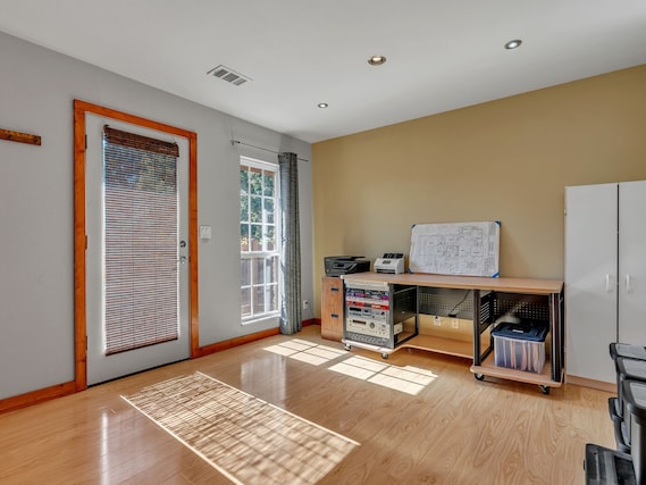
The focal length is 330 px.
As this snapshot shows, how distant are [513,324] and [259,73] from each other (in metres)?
3.12

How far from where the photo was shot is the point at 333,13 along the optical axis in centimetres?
210

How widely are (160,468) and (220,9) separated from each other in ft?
8.62

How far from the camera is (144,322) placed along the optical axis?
3052 millimetres

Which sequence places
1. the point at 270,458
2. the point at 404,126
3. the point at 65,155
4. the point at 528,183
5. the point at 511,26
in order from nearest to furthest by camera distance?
the point at 270,458
the point at 511,26
the point at 65,155
the point at 528,183
the point at 404,126

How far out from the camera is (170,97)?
3258 millimetres

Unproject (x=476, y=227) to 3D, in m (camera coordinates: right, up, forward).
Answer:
(1.57, 0.15, 3.40)

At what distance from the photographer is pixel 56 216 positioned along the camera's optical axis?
8.41ft

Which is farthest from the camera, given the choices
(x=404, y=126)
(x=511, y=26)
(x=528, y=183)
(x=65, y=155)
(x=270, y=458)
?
(x=404, y=126)

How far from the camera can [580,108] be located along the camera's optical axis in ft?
9.53

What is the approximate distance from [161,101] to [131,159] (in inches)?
26.1

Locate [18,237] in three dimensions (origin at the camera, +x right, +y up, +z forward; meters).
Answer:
(-2.15, 0.03, 2.40)

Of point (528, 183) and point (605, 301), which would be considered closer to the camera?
point (605, 301)

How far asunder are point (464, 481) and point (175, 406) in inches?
75.5

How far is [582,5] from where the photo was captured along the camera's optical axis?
78.8 inches

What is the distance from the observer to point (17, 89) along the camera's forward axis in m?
2.41

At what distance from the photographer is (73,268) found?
2.64m

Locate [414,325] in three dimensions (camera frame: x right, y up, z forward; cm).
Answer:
(105, -94, 379)

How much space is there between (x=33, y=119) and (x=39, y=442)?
7.12 feet

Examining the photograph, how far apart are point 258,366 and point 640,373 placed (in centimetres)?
276

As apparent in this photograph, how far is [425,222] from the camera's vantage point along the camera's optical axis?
3784mm

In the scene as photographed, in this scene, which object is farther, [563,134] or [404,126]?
[404,126]

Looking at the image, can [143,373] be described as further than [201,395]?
Yes
